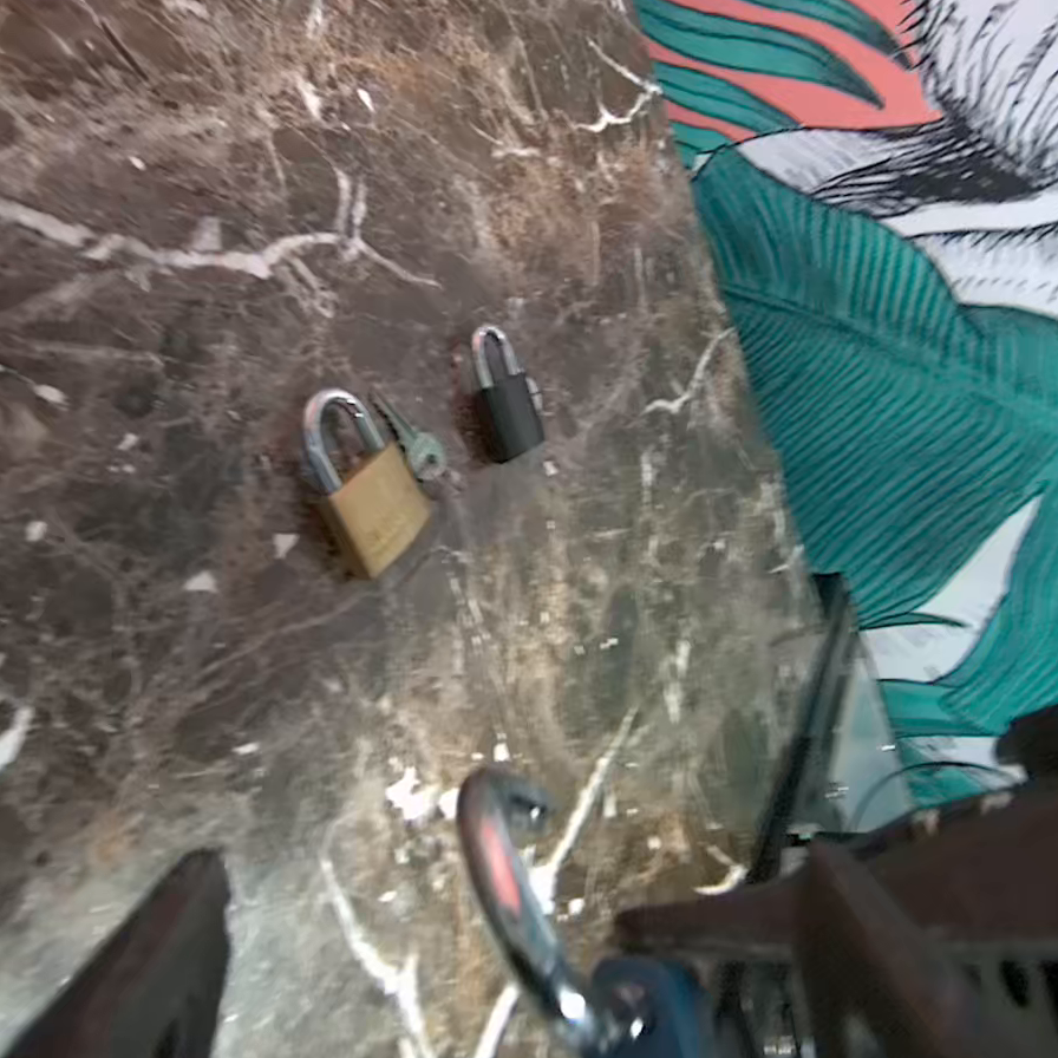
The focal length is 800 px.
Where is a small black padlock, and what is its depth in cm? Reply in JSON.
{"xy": [507, 413], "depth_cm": 31.0}
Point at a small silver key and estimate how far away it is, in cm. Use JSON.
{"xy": [422, 451], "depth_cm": 27.5}
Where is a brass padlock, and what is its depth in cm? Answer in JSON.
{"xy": [369, 510], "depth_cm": 23.9}
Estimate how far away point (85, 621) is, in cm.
17.5
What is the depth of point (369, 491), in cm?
24.1
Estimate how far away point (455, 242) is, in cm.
32.6
